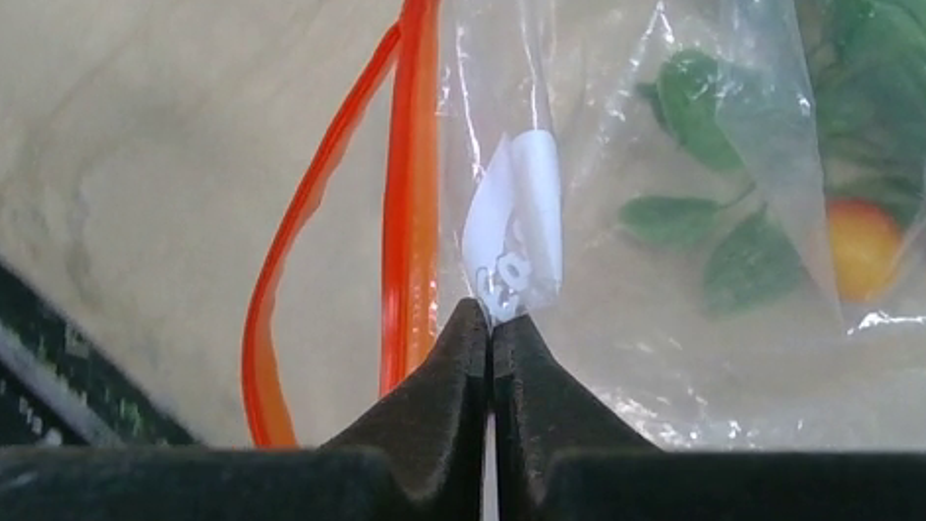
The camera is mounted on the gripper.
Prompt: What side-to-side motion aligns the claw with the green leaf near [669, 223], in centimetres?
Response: Right 4.8 cm.

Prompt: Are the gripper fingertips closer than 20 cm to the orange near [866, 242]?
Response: Yes.

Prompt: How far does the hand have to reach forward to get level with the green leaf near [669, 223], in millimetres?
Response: 53 mm.

